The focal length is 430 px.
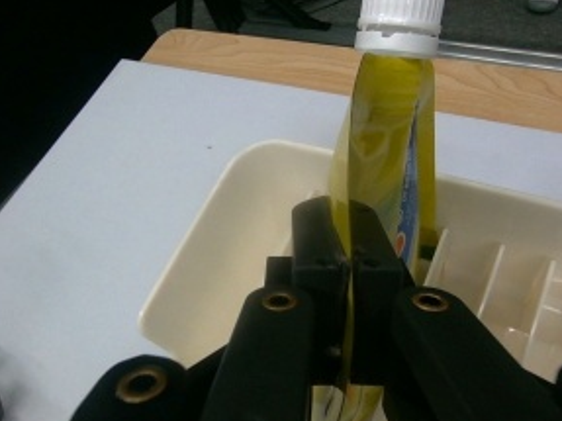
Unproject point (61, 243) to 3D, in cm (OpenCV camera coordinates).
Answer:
(-19.4, 3.0, 37.8)

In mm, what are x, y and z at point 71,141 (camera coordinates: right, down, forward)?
(-218, -71, 445)

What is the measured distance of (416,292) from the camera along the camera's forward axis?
7.5 centimetres

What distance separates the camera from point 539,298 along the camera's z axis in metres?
0.199

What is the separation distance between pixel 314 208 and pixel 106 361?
25.8 centimetres

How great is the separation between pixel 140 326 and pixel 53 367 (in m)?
0.159

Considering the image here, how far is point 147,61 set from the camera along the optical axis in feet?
1.660

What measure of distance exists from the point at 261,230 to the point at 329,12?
1376 mm

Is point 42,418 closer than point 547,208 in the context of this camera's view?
No

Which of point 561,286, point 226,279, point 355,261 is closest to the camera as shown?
point 355,261

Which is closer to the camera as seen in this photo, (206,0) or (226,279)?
(226,279)

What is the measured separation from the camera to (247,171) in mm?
250

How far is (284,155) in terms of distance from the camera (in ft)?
0.798

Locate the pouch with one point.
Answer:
(386,157)

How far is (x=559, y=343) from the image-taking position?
0.223m

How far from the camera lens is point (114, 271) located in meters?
0.347

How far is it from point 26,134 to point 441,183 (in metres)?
1.071

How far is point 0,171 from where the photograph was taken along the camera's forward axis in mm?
986
